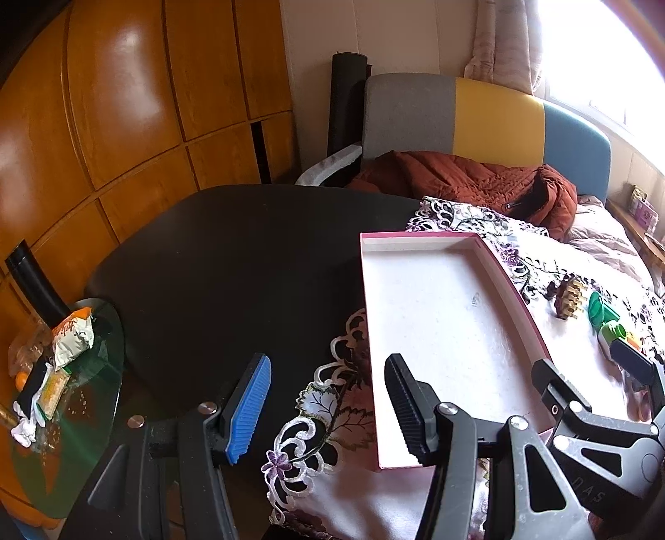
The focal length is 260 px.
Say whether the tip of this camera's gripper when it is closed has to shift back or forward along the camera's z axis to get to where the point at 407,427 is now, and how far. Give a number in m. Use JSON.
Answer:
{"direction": "back", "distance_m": 0.054}

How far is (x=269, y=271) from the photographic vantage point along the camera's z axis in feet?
1.20

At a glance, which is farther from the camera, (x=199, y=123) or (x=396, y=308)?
(x=199, y=123)

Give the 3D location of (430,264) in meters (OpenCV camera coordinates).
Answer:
(0.146, -0.036, 0.338)

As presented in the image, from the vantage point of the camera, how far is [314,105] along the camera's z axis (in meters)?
1.16

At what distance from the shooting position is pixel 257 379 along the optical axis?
3.68 inches

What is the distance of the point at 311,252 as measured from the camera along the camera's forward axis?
1.277 ft

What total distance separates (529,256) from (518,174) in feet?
1.61

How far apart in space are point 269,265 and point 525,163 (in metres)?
0.98

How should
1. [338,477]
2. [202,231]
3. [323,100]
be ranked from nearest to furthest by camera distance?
1. [338,477]
2. [202,231]
3. [323,100]

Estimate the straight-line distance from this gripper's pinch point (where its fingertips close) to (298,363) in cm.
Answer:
13.1

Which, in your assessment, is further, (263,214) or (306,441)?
(263,214)

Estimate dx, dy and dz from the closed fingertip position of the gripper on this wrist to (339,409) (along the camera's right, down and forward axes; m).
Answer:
(0.011, 0.071, 0.079)

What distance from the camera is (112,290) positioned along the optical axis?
0.39 metres

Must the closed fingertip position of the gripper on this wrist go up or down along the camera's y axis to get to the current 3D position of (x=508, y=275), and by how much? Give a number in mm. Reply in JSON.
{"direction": "up", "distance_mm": 54}

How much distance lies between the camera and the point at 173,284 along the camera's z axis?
371 millimetres

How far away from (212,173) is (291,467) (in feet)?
3.42

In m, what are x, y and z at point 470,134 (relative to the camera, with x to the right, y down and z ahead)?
(0.539, -0.584, 0.718)

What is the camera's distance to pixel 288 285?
340 mm

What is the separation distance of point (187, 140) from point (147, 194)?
25.7 centimetres

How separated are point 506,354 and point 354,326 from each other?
0.18 meters

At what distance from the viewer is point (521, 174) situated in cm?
58.4

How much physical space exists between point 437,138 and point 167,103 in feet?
3.28

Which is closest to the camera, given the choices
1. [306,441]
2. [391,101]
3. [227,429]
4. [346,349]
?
[227,429]

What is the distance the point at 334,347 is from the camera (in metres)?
0.26

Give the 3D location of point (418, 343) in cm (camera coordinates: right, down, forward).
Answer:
(9.5, 5.6, 24.9)
